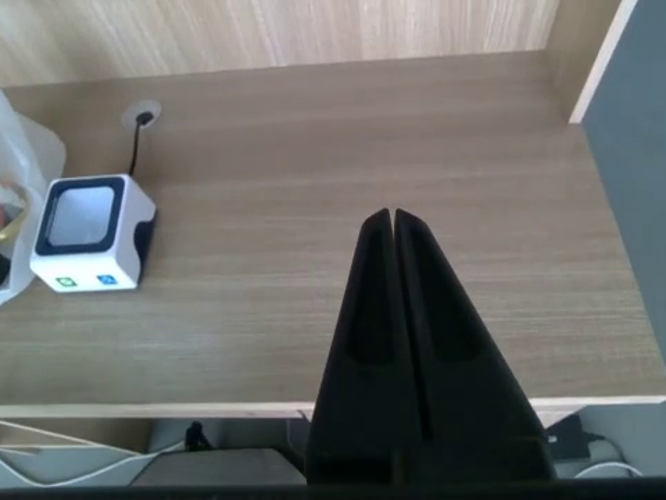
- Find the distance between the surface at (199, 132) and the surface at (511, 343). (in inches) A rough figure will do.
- 18 in
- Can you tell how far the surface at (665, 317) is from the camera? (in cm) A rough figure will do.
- 114 cm
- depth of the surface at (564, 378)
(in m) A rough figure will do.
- 0.40 m
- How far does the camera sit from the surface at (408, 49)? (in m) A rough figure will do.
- 0.62 m
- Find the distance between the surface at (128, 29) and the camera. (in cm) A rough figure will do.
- 61 cm
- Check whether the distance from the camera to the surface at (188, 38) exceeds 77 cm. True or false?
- false
